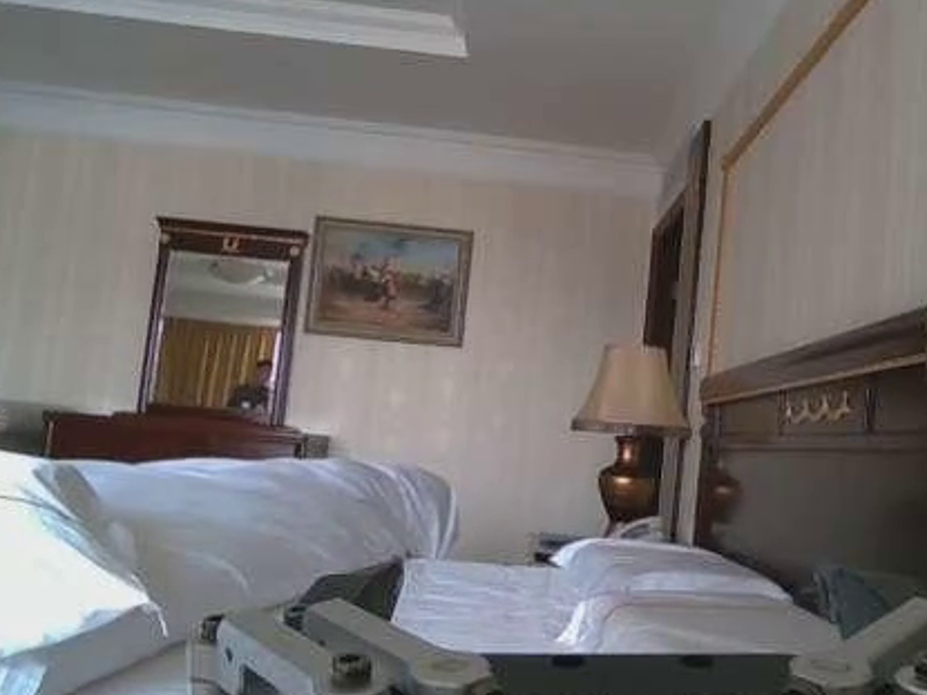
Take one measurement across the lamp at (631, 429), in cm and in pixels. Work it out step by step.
Real size ≈ 56.1 cm
Edges: (605, 351), (656, 503)
Size in pixels = √((656 − 605)² + (503 − 351)²) = 160 px
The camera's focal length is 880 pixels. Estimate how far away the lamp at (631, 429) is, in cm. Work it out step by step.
Depth = focal length × real size ÷ size in pixels = 880 × 56.1 ÷ 160 = 308.6 cm
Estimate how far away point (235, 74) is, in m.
3.833
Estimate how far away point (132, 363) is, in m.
4.148
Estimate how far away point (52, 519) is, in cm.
89.9
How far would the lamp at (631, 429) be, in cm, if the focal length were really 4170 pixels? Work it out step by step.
Depth = focal length × real size ÷ size in pixels = 4170 × 56.1 ÷ 160 = 1462.1 cm
